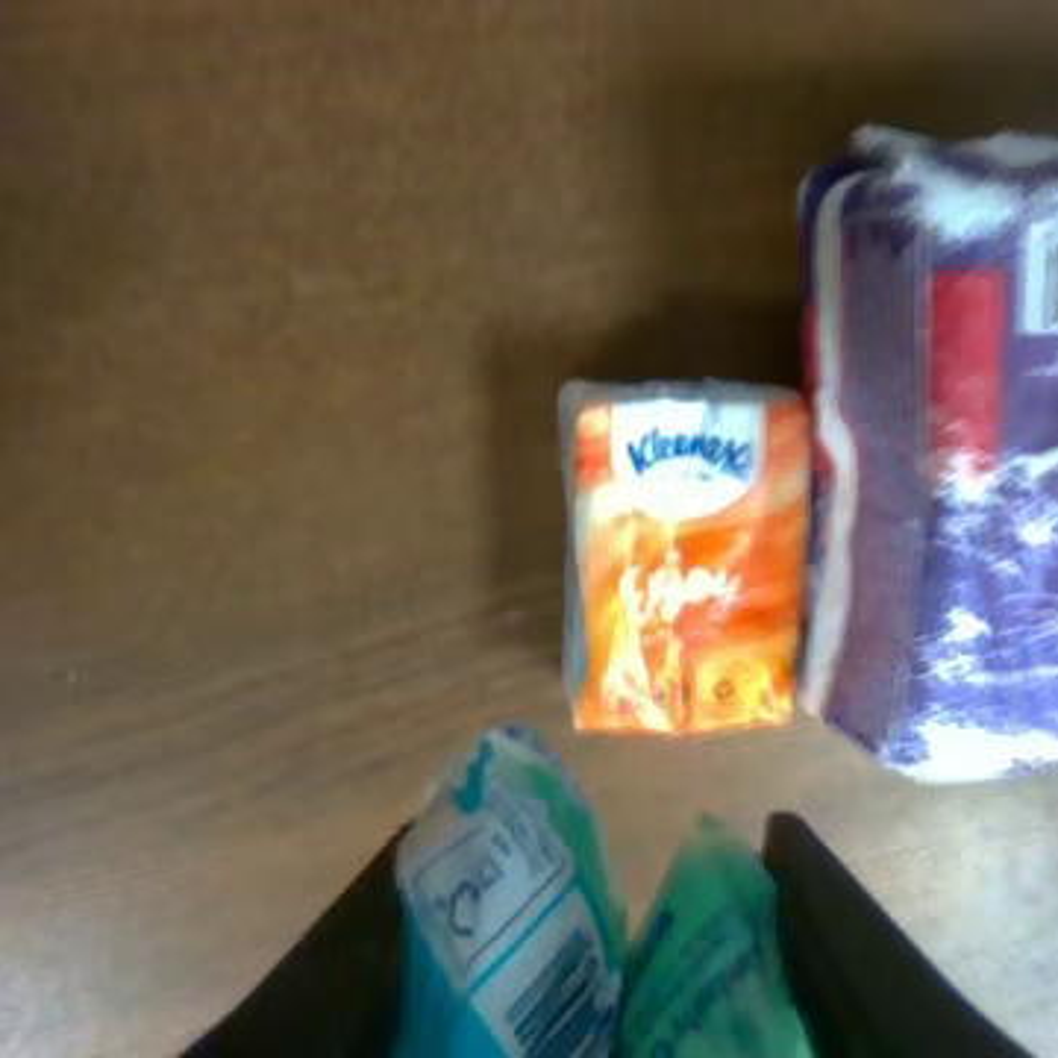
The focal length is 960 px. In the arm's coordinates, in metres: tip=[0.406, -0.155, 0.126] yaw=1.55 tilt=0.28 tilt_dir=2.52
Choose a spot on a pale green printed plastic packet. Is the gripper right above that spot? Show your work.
Pale green printed plastic packet: pixel (709, 1009)
Spot straight below the gripper: (602, 868)
Gap right in the image ≈ 0.005 m
Gap up in the image ≈ 0.001 m
Image right, in the arm's axes = (cos(yaw), sin(yaw)) = (cos(1.55), sin(1.55)) = (0.021, 1.000)
Image up, in the arm's axes = (-sin(yaw), cos(yaw)) = (-1.000, 0.021)
Move = gap right × image right + gap up × image up = 0.005 × (0.021, 1.000) + 0.001 × (-1.000, 0.021) = (-0.001, 0.005) m
New position = tip + move = (0.406, -0.155) + (-0.001, 0.005) = (0.405, -0.150) m
Distance to move = √((-0.001)² + 0.005²) = 0.005 m
Lined up (within 0.02 m)? 0.005 < 0.02, so yes
